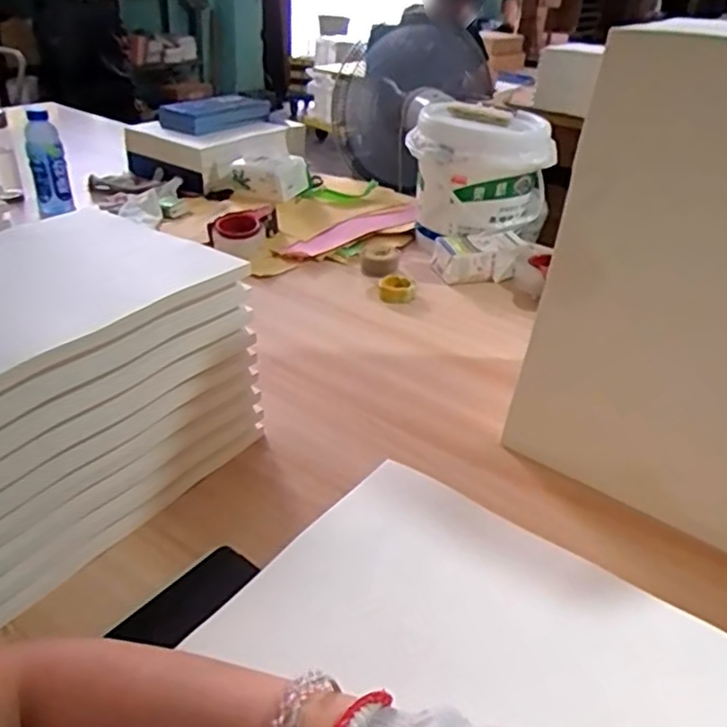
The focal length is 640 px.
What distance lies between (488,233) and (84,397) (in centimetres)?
83.6

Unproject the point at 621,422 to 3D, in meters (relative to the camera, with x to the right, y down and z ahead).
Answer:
(0.287, 0.065, 0.707)

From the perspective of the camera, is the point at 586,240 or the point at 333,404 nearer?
the point at 586,240

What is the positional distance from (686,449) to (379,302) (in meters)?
0.535

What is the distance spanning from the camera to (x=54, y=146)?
4.117 feet

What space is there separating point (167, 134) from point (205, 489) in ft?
3.473

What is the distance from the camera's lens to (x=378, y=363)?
0.927m

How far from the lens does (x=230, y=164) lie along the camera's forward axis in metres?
1.378

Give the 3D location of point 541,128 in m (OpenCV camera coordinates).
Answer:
(0.318, -0.419, 1.134)

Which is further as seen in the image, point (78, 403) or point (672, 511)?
point (672, 511)

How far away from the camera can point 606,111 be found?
55.9cm

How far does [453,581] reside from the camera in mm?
476

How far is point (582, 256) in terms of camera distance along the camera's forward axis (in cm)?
63.3

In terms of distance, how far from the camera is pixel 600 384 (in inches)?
27.63

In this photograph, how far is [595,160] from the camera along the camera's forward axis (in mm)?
581

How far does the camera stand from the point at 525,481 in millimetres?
752

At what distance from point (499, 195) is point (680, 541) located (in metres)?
0.695

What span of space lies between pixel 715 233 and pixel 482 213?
24.11 inches

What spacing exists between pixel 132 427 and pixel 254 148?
37.45 inches

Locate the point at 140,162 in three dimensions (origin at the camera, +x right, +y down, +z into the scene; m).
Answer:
(-0.522, -0.469, 1.486)

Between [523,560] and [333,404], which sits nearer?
[523,560]

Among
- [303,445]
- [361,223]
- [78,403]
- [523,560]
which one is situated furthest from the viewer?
[361,223]

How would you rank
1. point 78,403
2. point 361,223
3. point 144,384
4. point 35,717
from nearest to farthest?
point 35,717, point 78,403, point 144,384, point 361,223
